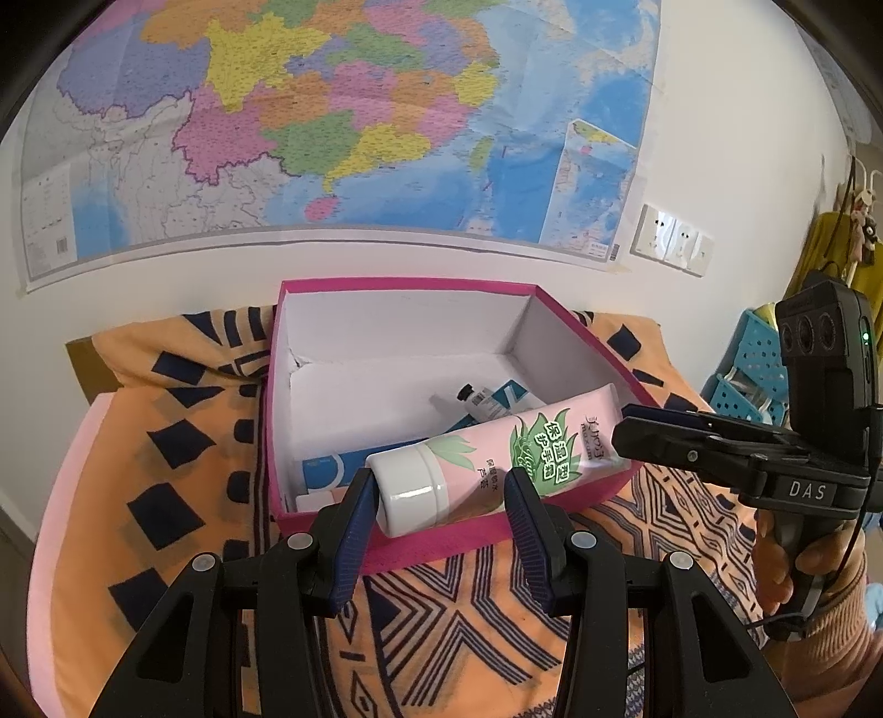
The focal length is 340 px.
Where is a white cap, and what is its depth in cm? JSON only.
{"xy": [409, 474], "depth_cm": 11.4}
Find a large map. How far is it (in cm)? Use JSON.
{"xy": [409, 118], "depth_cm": 27.1}
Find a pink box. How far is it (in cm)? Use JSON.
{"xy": [372, 360], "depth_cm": 38.2}
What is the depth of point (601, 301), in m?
0.498
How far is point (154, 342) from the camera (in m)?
0.288
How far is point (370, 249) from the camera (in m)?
0.358
